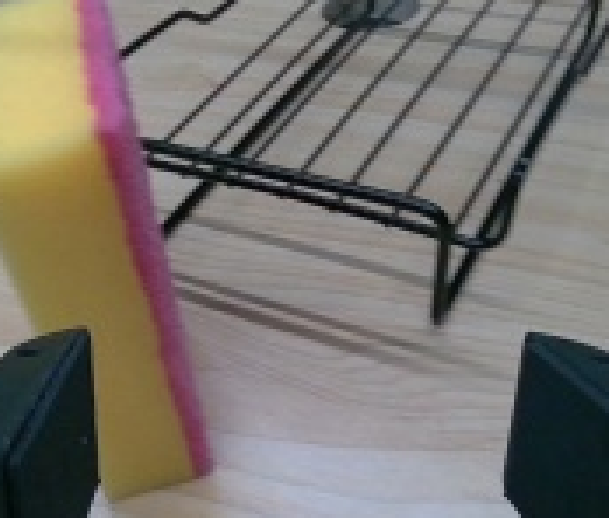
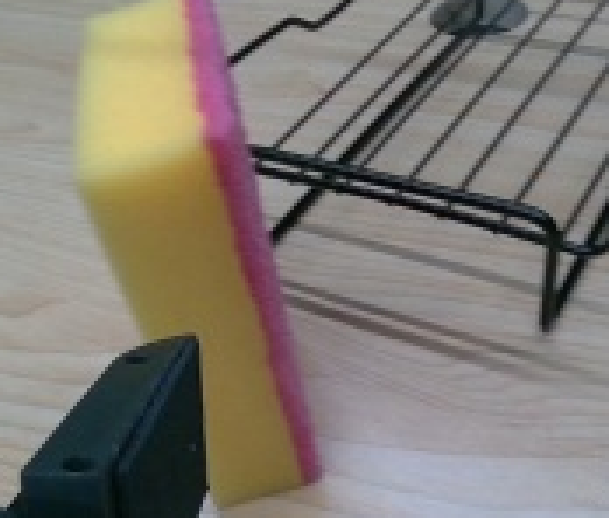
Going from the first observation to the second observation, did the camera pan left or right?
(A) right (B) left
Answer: B
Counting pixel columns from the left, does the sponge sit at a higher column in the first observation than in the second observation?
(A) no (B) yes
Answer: A
